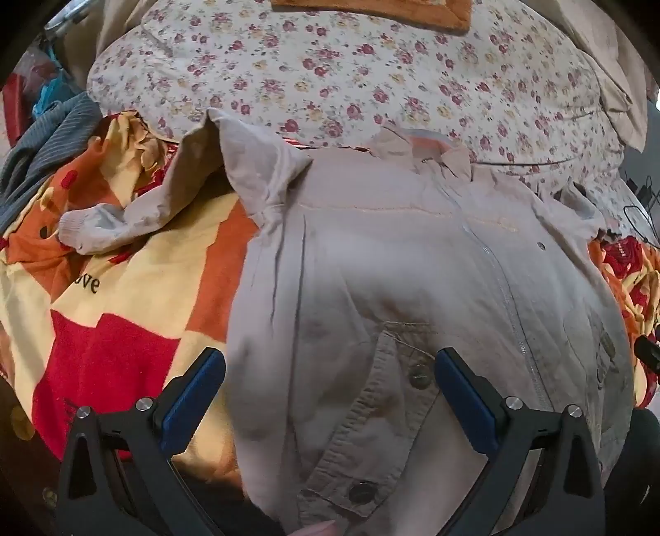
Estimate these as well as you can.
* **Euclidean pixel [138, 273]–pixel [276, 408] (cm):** 16.2
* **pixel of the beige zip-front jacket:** [392, 268]
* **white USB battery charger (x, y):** Not found.
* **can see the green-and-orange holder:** 0.
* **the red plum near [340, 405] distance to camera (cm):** Not in this picture.
